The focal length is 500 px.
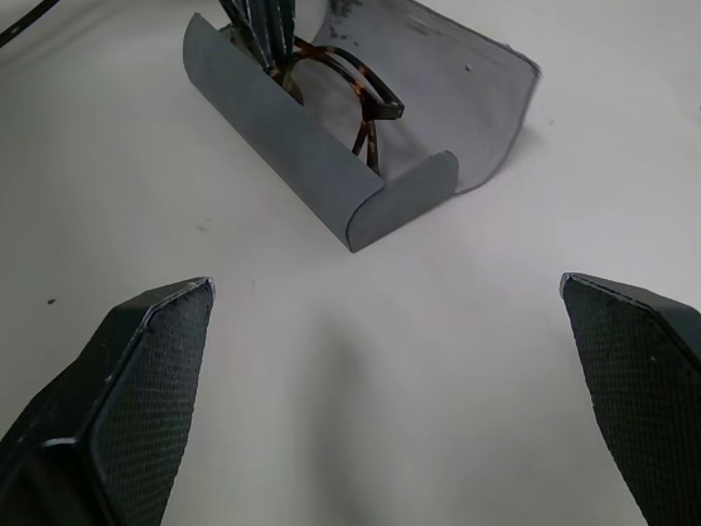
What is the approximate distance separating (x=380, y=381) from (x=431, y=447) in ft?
0.081

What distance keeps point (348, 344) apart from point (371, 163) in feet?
0.295

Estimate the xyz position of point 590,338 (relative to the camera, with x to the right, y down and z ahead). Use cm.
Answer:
(4.4, 1.4, 9.1)

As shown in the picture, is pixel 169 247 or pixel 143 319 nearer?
pixel 143 319

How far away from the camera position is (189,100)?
0.815 ft

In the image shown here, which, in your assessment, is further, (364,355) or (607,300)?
(364,355)

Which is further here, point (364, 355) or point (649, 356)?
point (364, 355)

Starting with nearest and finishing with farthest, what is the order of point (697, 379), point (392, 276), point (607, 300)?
point (697, 379), point (607, 300), point (392, 276)

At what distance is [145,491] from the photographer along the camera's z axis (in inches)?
2.63

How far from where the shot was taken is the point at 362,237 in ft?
0.610

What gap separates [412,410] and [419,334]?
27mm

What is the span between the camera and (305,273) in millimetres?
181

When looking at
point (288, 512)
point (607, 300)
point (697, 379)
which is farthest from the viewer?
point (288, 512)

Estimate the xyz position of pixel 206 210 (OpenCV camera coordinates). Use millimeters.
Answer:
(-58, -21, 199)

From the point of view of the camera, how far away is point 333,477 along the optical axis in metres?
0.134

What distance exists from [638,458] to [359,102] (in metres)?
0.196

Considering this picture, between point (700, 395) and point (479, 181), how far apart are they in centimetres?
16.3

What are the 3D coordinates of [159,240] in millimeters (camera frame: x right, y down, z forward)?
(-72, -9, 187)

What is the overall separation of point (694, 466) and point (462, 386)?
0.293 ft

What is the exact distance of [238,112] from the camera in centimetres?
21.8

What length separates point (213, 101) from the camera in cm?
23.4

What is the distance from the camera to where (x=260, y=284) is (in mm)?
176

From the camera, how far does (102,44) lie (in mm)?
274
